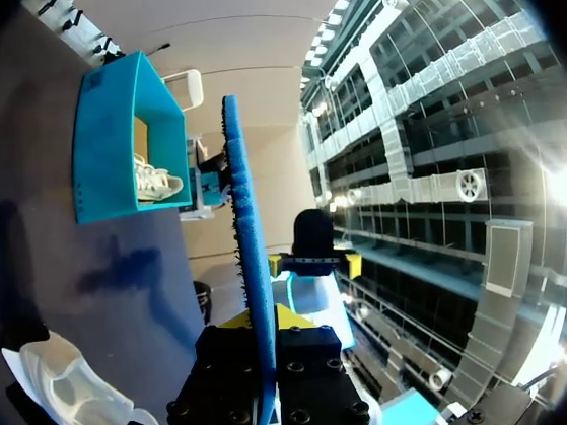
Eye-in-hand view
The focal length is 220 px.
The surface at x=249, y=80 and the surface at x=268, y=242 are 6.1 feet apart.
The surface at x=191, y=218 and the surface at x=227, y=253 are 1.8 feet apart.
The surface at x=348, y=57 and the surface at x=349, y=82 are 3.0 feet apart.
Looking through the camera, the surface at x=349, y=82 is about 19.1 feet away.
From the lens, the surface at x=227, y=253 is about 7.4 feet away.
